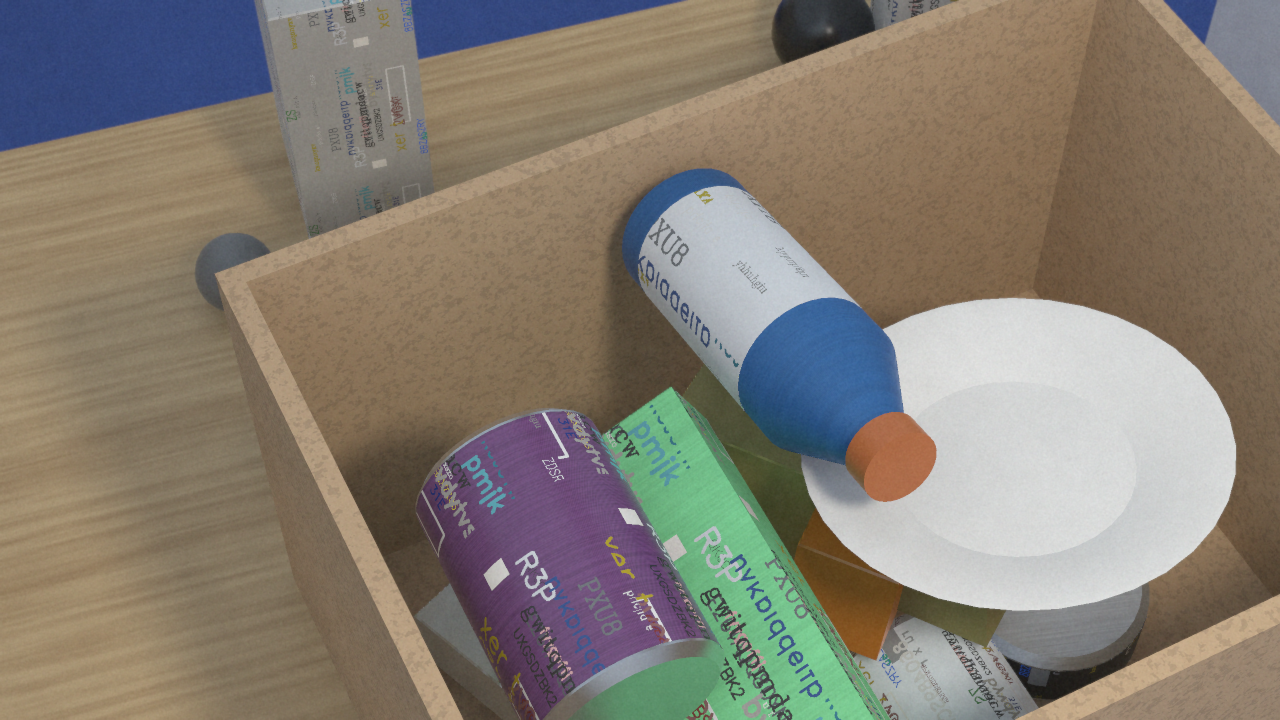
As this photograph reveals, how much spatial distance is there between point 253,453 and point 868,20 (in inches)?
15.53

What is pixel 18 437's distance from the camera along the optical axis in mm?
1026

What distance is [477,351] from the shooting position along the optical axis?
898mm

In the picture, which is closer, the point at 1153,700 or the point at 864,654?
the point at 1153,700

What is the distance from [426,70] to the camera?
1.171 m

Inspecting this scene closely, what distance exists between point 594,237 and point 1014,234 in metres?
0.248

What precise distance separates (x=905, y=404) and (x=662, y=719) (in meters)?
0.167

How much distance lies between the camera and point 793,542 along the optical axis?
883 millimetres

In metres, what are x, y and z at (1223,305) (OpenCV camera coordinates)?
(0.248, -0.023, 0.913)

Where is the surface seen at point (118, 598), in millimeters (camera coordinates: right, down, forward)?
(-236, 108, 972)

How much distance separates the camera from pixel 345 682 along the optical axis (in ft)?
3.050

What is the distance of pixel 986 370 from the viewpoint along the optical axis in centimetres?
84.9

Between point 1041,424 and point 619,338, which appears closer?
point 1041,424

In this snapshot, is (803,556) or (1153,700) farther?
(803,556)

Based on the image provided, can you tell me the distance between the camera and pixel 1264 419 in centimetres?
91.6

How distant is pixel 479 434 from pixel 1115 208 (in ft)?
1.161

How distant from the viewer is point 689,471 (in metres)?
0.808
